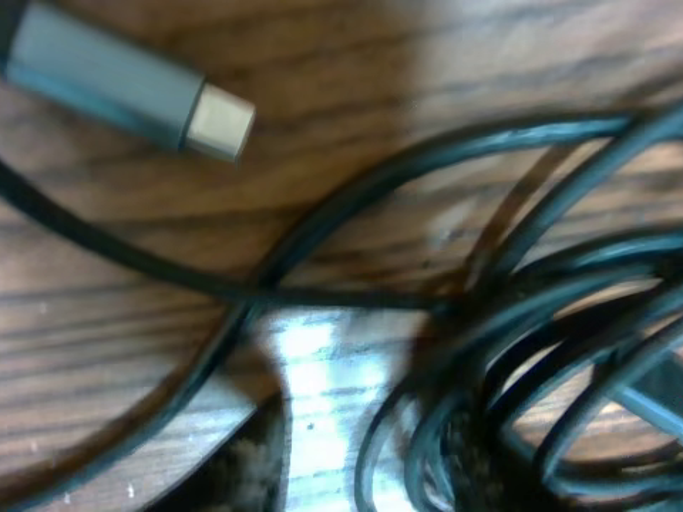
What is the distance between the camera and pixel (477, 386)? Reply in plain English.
About 87 mm from the camera.
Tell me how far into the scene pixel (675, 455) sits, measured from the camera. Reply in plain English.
Roughly 115 mm from the viewpoint.
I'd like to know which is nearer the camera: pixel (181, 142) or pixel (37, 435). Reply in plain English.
That would be pixel (181, 142).
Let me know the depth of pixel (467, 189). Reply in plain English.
It's about 77 mm away.
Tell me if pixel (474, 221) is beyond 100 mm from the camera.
no
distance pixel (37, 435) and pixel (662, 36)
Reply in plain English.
The distance is about 132 mm.
